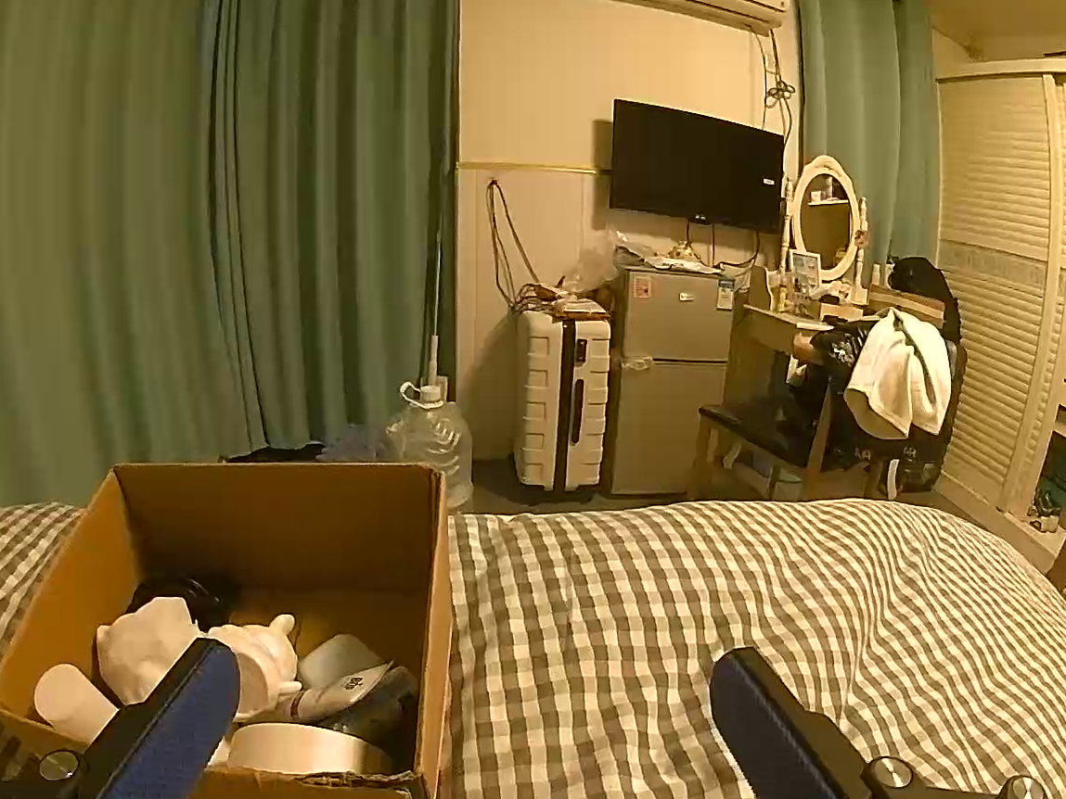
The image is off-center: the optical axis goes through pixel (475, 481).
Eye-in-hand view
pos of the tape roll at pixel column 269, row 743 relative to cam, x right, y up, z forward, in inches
(-3.8, -4.7, 9.1)
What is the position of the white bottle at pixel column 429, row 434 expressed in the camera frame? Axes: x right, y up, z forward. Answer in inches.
(-6.1, 6.2, 70.8)
